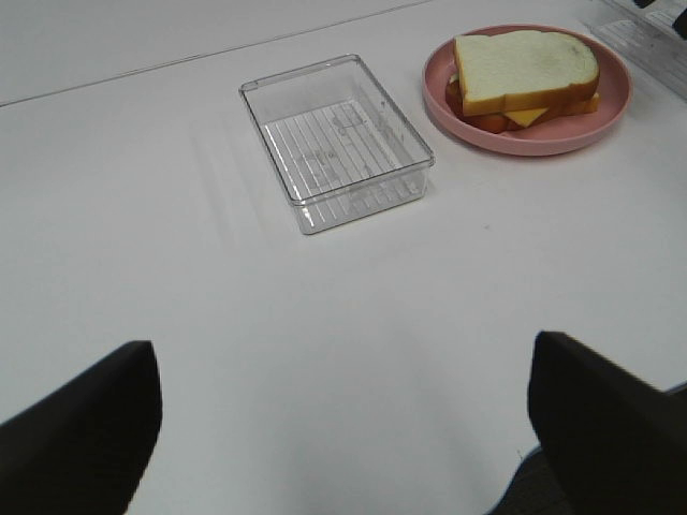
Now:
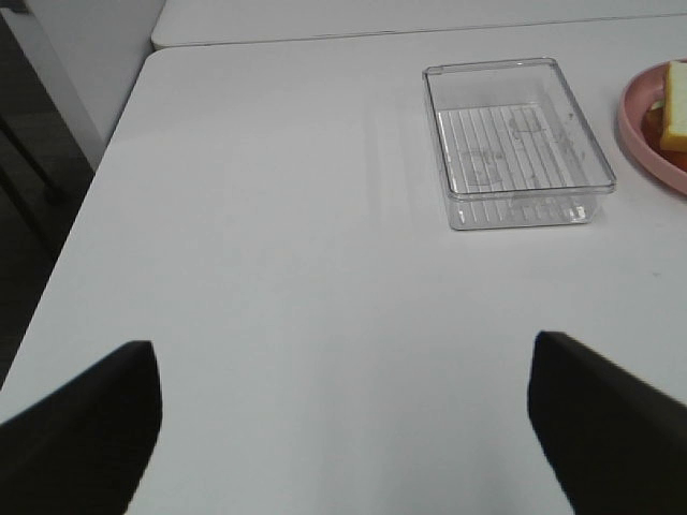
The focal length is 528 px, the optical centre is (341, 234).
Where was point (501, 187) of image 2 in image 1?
[340, 183]
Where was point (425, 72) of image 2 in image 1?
[241, 89]
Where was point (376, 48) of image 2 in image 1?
[188, 75]
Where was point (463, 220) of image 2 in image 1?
[312, 224]
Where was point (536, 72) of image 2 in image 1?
[344, 69]
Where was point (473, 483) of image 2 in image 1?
[379, 470]
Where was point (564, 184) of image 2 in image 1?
[393, 167]
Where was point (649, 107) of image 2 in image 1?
[448, 81]
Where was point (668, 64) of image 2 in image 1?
[453, 40]
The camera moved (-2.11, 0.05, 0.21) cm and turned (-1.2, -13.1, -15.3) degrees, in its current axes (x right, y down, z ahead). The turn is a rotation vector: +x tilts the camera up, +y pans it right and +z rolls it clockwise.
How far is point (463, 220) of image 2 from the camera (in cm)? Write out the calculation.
In image 1: (312, 224)
Lens distortion: small
With the camera's turn undone = (312, 224) rotated by (1.2, 13.1, 15.3) degrees = (438, 222)
Shift in x = 438 - 463 = -25 px
Pixels from centre = 438 - 341 = 97 px
Depth = (focal length × move right - pixels from centre × move ahead) / shift = (528 × (-2.11) - 97 × 0.21) / (-25) = (-1114.08 - 20.37) / (-25) = -1134.45 / (-25) = 45.4 cm
